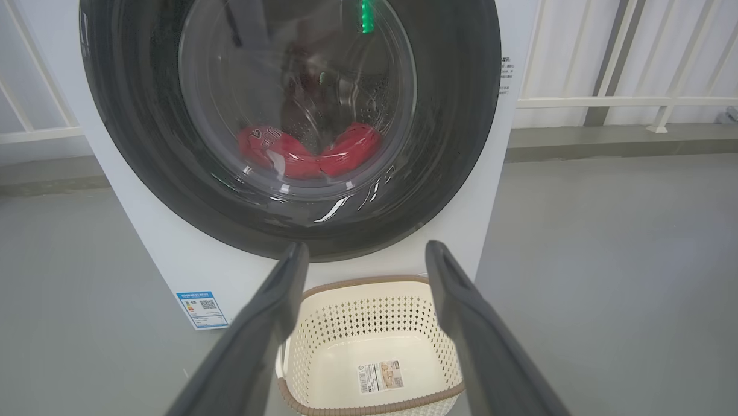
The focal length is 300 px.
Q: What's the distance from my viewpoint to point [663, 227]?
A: 81.9 centimetres
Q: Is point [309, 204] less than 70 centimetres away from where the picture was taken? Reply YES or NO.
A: YES
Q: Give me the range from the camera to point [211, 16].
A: 32.6 centimetres
